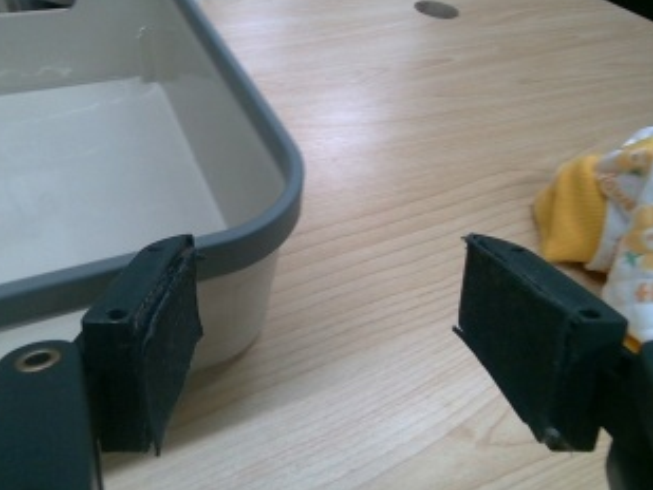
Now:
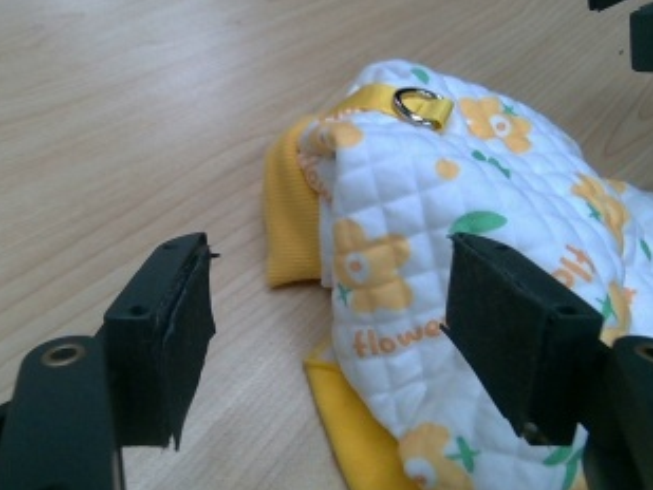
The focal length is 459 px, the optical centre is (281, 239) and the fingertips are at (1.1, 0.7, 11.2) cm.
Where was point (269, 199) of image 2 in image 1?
[558, 200]
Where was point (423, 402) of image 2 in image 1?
out of view
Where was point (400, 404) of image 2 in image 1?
out of view
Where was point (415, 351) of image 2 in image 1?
out of view
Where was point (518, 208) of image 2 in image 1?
out of view
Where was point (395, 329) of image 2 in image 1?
out of view
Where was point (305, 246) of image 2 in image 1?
[584, 234]
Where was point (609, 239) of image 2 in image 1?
out of view
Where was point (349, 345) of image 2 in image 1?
[631, 292]
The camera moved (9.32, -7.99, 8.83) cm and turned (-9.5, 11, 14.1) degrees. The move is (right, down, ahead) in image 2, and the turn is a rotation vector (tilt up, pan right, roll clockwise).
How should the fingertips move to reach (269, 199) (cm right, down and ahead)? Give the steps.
Same point in image 1: (558, 200)
Lens distortion: small
Without the rotation = (558, 200) rotated by (9.5, -11, -14.1) degrees = (432, 76)
Disparity in x = 432 - 269 = 163 px
Pixels from centre = 432 - 281 = 151 px
Depth = (focal length × move right - pixels from centre × move ahead) / disparity = (459 × 9.32 - 151 × 8.83) / 163 = (4277.88 - 1333.33) / 163 = 2944.55 / 163 = 18.1 cm
Right of the camera = (x - centre x) × depth / focal length = (269 - 281) × 18.1 / 459 = -0.5 cm
Down from the camera = (y - centre y) × depth / focal length = (199 - 239) × 18.1 / 459 = -1.6 cm
From the fingertips = (right, down, depth) - fingertips = (-0.5, -1.6, 18.1) - (1.1, 0.7, 11.2) = (-1.6, -2.3, 6.9) cm
Between the fingers? no
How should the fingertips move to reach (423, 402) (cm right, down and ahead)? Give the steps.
Same point in image 1: out of view, so can't triangulate
Depth ≈ 13.4 cm
Right of the camera = (x - centre x) × depth / focal length = (423 - 281) × 13.4 / 459 = 4.1 cm
Down from the camera = (y - centre y) × depth / focal length = (402 - 239) × 13.4 / 459 = 4.8 cm
From the fingertips = (right, down, depth) - fingertips = (4.1, 4.8, 13.4) - (1.1, 0.7, 11.2) = (3.0, 4.1, 2.2) cm
Between the fingers? no
